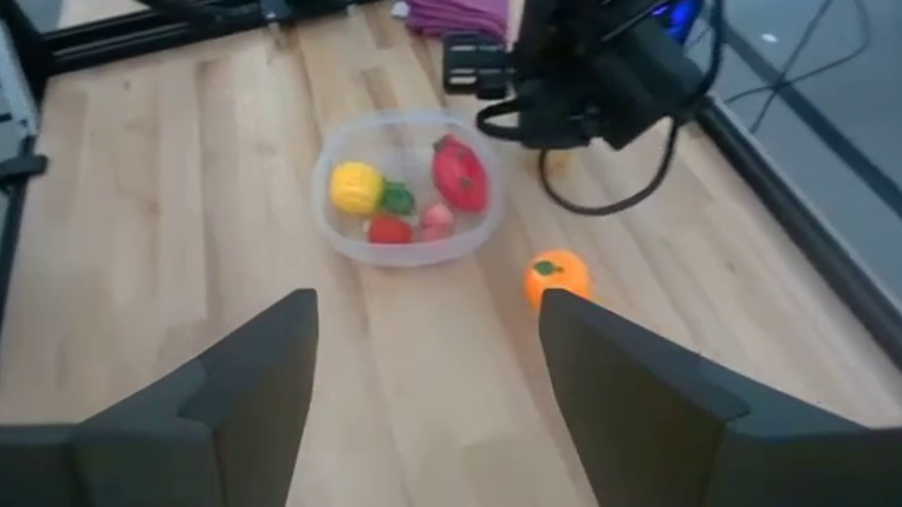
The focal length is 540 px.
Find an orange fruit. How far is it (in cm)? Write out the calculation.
Pixel: (559, 271)
Edge pixels: (524, 283), (588, 271)
Apparent size = √((588 − 524)² + (283 − 271)²) = 65 px
Real size ≈ 5.2 cm
Distance from the camera = focal length × real size ÷ apparent size = 540 × 5.2 ÷ 65 = 43.2 cm
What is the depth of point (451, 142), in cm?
51.6
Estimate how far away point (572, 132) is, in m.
0.435
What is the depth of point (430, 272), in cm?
49.8
